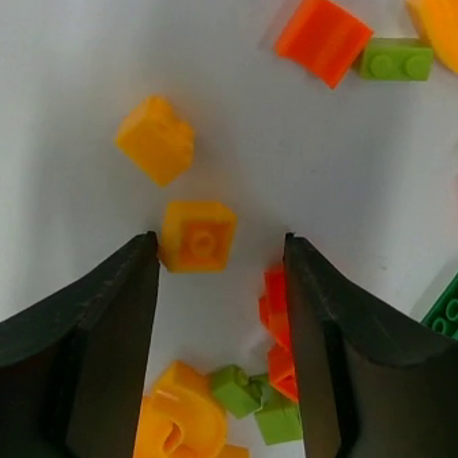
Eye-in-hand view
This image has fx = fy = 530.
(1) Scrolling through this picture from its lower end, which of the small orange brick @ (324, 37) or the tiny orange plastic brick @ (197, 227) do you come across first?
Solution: the tiny orange plastic brick
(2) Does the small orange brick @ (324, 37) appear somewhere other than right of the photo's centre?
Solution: no
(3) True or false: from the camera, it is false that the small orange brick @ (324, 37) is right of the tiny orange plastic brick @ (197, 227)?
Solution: false
